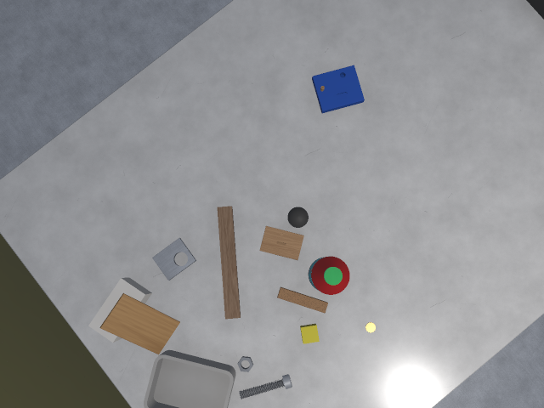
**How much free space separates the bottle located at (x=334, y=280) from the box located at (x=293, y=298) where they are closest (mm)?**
15

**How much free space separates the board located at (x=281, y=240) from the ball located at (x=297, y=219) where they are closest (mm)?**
11

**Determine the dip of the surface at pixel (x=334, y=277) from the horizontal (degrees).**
0

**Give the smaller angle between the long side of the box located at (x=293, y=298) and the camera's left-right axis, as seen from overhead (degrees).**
18

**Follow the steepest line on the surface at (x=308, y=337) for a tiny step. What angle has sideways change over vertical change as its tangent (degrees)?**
90

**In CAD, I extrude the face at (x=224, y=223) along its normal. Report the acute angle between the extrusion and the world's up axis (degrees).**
0

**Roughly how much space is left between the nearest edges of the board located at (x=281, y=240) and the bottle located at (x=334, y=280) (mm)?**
26

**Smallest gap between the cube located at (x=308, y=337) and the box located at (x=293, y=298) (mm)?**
25

